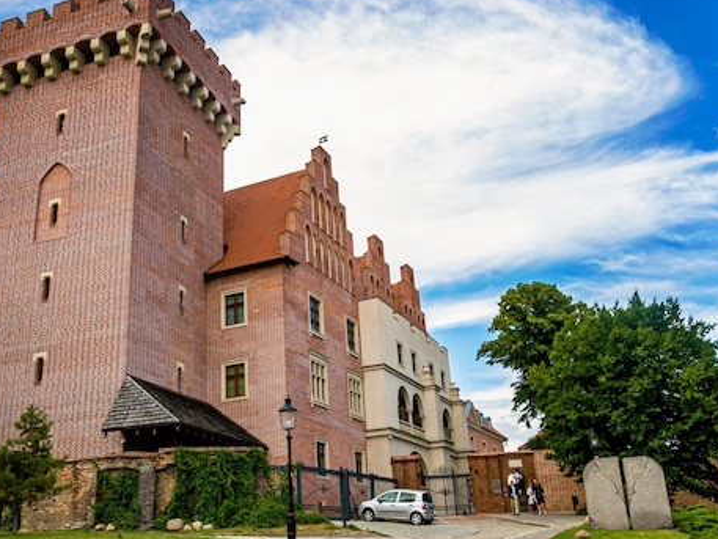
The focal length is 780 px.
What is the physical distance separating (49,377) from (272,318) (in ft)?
29.8

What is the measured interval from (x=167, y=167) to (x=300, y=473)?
13.5 metres

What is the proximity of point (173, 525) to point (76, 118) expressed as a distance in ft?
55.9

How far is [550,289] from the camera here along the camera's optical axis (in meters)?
42.5

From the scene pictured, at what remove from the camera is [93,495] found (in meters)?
24.4

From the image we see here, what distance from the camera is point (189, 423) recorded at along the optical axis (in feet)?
84.5

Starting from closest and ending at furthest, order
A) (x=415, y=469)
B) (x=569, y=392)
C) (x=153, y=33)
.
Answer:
(x=569, y=392)
(x=153, y=33)
(x=415, y=469)

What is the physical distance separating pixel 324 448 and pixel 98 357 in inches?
421

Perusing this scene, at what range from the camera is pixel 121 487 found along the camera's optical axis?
24485 millimetres

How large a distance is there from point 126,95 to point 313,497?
1730 centimetres

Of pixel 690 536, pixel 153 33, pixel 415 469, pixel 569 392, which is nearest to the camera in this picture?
pixel 690 536

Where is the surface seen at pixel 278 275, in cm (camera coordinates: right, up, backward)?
(-340, -27, -3295)

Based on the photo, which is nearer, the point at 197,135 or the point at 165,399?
the point at 165,399

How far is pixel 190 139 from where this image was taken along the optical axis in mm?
34499

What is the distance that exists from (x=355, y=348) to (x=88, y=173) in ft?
51.6

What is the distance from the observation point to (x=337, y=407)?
115 feet

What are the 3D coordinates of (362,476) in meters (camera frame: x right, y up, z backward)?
(0.11, -8.33, -31.58)

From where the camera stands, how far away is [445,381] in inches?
1932

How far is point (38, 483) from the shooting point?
62.6 feet

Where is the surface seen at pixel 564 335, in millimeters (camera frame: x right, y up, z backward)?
(6862, -2201, -26510)

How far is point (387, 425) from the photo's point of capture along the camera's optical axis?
37.7 m

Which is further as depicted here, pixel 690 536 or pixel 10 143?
pixel 10 143
